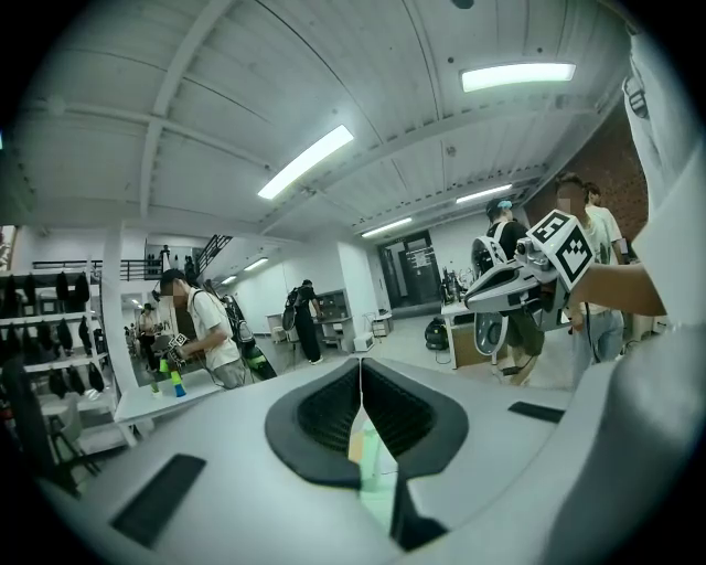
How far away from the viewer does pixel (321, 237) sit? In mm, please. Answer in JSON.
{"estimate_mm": 3817}
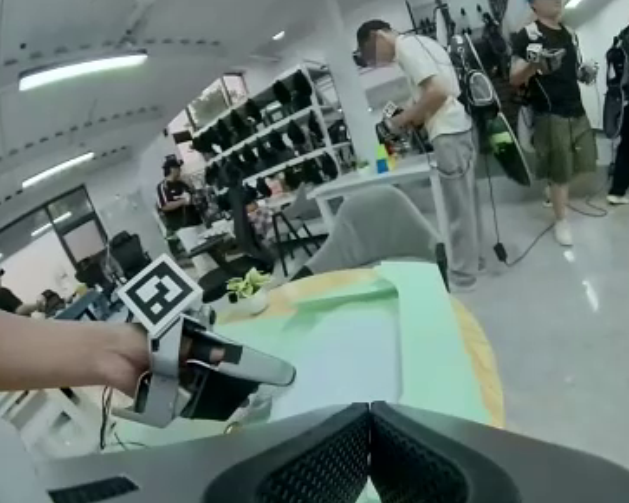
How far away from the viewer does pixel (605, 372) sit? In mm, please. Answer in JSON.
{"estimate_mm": 582}
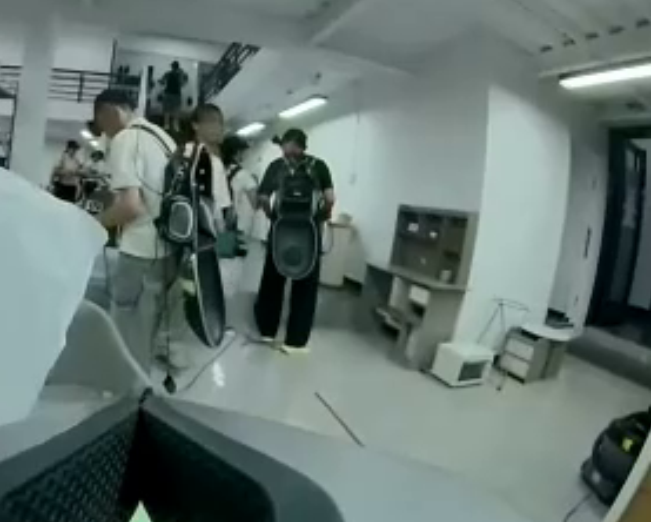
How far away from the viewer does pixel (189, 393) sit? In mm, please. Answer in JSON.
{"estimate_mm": 1989}
